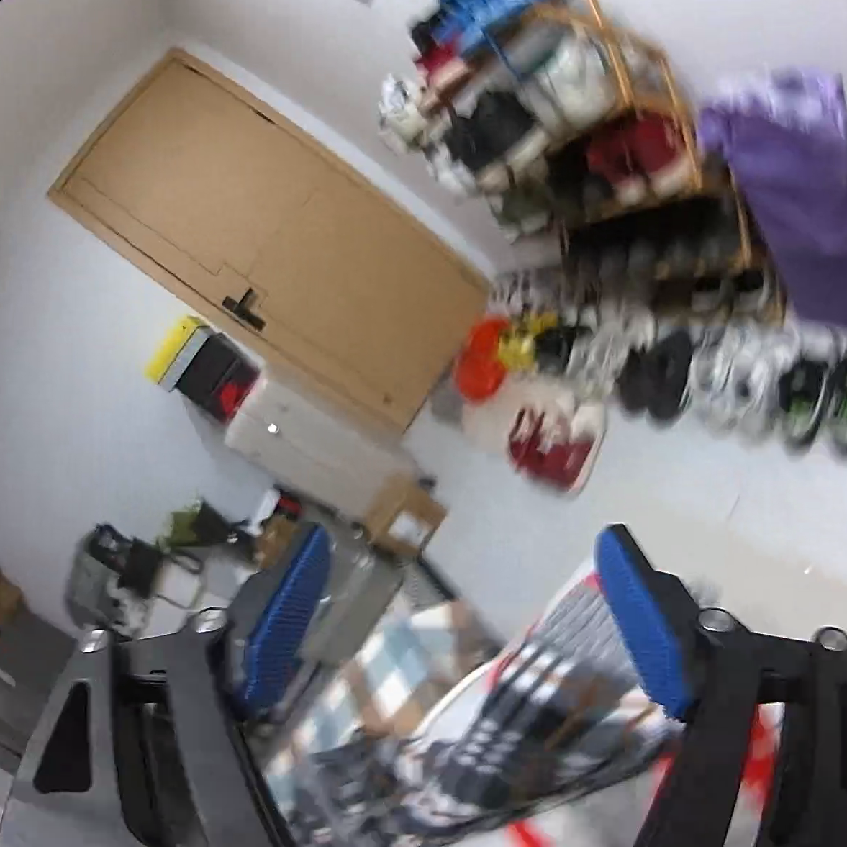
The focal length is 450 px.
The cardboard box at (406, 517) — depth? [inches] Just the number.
54.4
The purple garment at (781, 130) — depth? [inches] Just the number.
17.3
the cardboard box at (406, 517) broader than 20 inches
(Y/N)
N
